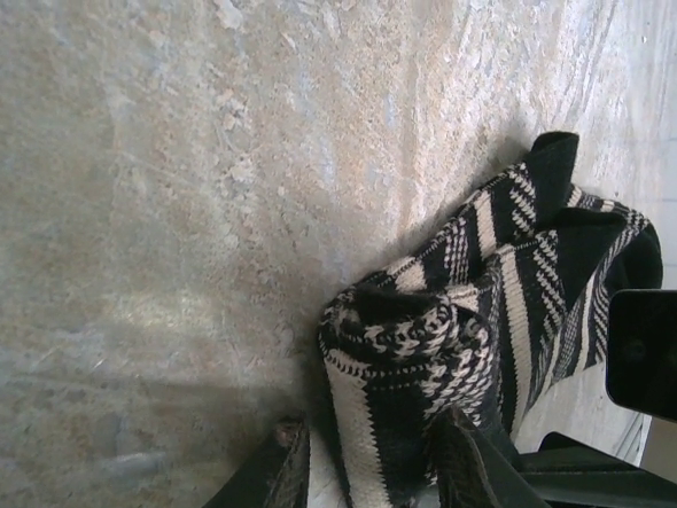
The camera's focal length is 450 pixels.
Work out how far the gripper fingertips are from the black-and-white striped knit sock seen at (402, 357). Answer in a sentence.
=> I'd put it at 0.021 metres.
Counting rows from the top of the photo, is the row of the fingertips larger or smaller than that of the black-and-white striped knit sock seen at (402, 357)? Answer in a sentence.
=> The row number is larger for the fingertips.
